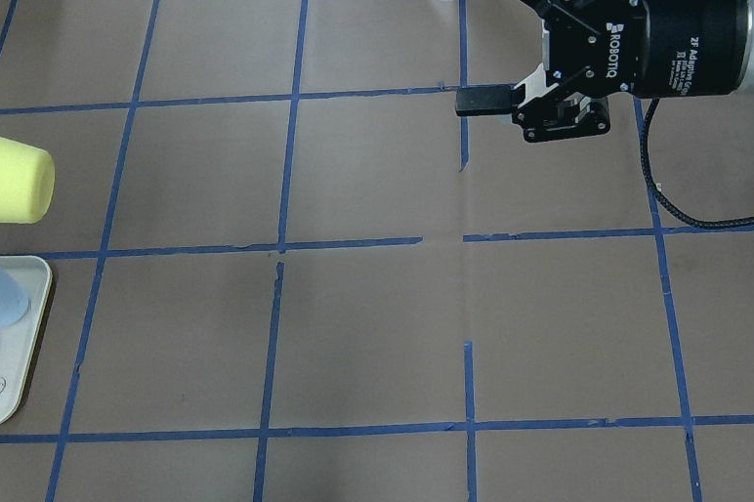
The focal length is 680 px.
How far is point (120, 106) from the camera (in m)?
1.002
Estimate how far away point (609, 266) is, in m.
0.862
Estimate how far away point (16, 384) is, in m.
0.831
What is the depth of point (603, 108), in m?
0.459
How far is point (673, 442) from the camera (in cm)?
76.8
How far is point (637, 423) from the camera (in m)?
0.775
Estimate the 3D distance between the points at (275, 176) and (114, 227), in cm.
22.3
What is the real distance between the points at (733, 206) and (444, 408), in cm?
45.1
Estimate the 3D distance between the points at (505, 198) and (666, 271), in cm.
22.4
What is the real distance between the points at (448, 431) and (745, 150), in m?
0.537
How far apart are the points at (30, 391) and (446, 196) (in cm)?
56.6
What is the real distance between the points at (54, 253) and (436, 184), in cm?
51.6
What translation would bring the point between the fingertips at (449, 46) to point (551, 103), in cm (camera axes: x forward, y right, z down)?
1.0, 6.6, 3.4
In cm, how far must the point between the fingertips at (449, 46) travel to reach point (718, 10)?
15.8
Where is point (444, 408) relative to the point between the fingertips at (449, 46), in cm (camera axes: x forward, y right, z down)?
36.5, -0.7, 31.4
